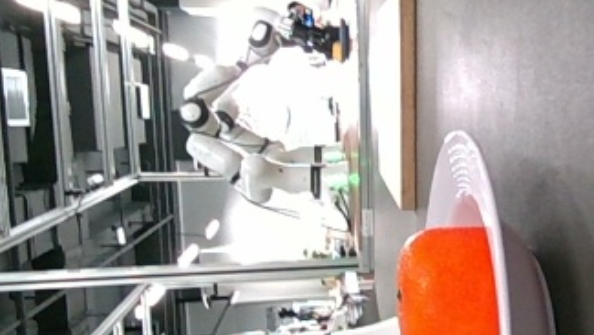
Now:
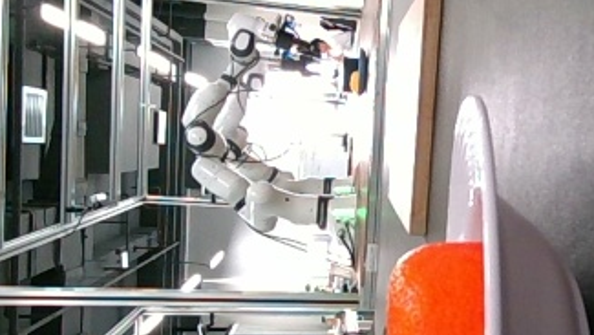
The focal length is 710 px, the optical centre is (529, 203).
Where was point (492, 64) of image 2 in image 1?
[459, 74]
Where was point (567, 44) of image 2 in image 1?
[509, 77]
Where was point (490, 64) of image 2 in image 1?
[457, 74]
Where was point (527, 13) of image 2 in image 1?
[481, 41]
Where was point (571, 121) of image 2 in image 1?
[515, 138]
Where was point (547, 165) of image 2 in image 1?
[501, 168]
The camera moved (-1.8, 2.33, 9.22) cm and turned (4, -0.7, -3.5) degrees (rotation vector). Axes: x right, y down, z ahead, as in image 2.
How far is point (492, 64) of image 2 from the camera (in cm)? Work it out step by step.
Match in image 1: (459, 74)
Lens distortion: small
Without the rotation = (459, 74) rotated by (-4, 0.7, 3.5) degrees = (475, 121)
Disparity in y = 121 − 64 = 57 px
Pixels from centre = 121 − 203 = -82 px
Depth = (focal length × move down − pixels from centre × move ahead) ÷ disparity = (710 × 2.33 − (-82) × 9.22) ÷ 57 = (1654.3 − (-756.04)) ÷ 57 = 2410.34 ÷ 57 = 42.3 cm
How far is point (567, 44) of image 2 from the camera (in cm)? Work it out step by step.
Match in image 1: (509, 77)
Lens distortion: small
Without the rotation = (509, 77) rotated by (-4, 0.7, 3.5) degrees = (524, 127)
Disparity in y = 127 − 44 = 83 px
Pixels from centre = 127 − 203 = -76 px
Depth = (focal length × move down − pixels from centre × move ahead) ÷ disparity = (710 × 2.33 − (-76) × 9.22) ÷ 83 = (1654.3 − (-700.72)) ÷ 83 = 2355.02 ÷ 83 = 28.4 cm
